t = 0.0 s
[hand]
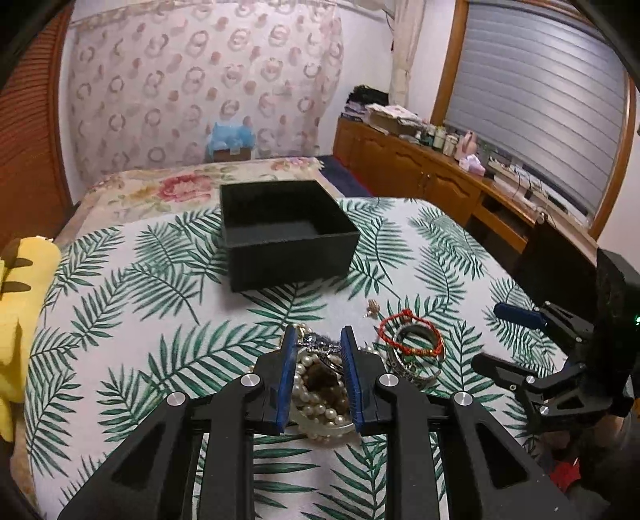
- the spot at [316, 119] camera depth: 1.89 m.
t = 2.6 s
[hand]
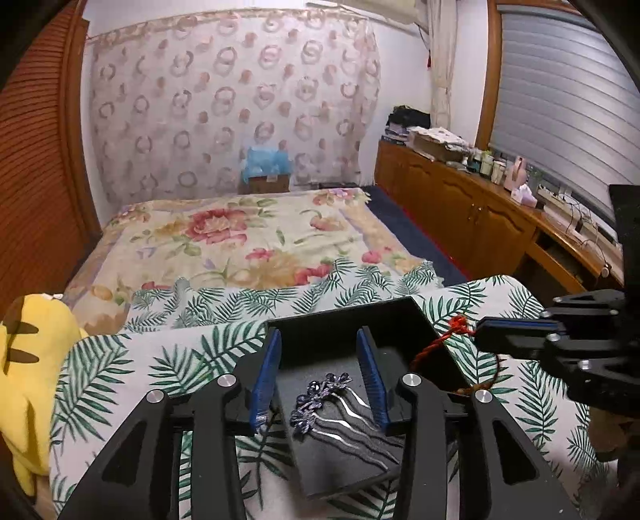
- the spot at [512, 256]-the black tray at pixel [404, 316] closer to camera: The black tray at pixel [404, 316].
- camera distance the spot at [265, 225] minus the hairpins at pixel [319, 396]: 0.81 m.
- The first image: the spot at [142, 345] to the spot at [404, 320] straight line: 0.25 m.
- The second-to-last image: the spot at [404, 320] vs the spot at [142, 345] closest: The spot at [142, 345].
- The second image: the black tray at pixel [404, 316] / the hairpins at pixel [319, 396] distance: 0.10 m.
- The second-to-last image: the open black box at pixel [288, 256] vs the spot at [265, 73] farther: The spot at [265, 73].
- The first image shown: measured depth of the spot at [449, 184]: 1.23 m.
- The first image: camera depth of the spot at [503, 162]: 1.24 m.
